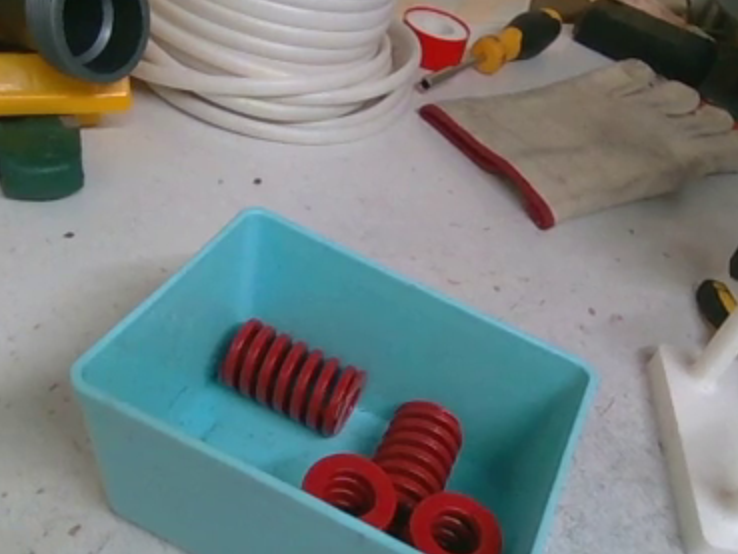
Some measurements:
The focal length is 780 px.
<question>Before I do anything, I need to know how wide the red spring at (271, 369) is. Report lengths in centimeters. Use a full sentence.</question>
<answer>Measured across, the red spring at (271, 369) comes to 2.8 centimeters.</answer>
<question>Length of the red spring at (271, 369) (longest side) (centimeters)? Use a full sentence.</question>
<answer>In real life, the red spring at (271, 369) is about 5.2 centimeters long.</answer>
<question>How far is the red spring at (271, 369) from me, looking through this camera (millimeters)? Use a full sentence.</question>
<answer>The red spring at (271, 369) appears at a camera distance of 298 millimeters.</answer>
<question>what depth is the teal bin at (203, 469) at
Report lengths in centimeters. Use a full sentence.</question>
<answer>From the lens, the teal bin at (203, 469) is about 22.1 centimeters away.</answer>
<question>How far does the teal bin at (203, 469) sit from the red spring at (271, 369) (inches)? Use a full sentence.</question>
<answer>The straight-line distance between the red spring at (271, 369) and the teal bin at (203, 469) is 3.3 inches.</answer>
